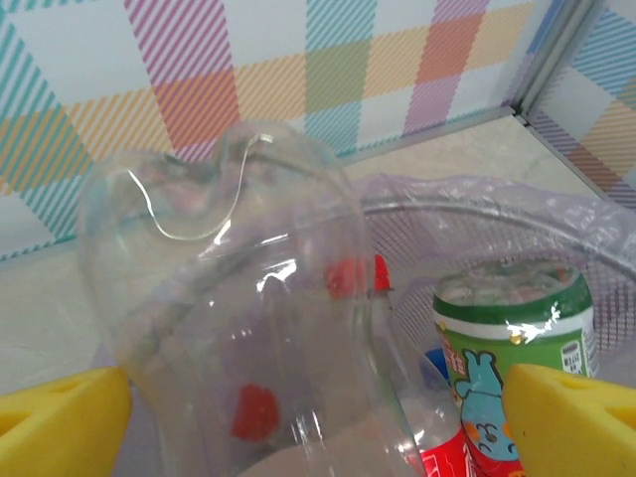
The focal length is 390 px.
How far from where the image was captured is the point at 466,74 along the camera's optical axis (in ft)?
1.95

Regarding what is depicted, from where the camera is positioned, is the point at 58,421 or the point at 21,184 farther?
the point at 21,184

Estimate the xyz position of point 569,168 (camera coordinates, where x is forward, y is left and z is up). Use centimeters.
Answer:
(59.4, -39.6, 11.0)

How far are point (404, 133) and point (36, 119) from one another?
50.0 cm

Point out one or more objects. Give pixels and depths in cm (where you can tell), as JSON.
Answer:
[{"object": "clear bottle", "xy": [239, 299]}, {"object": "green label", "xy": [497, 369], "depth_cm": 14.9}]

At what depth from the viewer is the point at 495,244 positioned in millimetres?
176

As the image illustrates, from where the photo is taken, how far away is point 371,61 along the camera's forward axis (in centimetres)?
49.9

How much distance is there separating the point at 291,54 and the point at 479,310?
0.39 meters

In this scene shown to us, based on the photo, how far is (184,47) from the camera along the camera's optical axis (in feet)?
1.26

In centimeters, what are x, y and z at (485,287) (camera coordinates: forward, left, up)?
(16.1, -7.2, -2.0)

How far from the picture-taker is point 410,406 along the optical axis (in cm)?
16.1

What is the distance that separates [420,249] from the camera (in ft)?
0.61

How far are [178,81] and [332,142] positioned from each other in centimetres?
24.4

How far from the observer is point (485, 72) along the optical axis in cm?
61.0

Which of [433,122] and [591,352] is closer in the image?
[591,352]

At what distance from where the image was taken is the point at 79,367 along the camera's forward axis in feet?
1.32

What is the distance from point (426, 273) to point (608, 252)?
74 millimetres

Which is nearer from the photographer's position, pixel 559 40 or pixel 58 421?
pixel 58 421
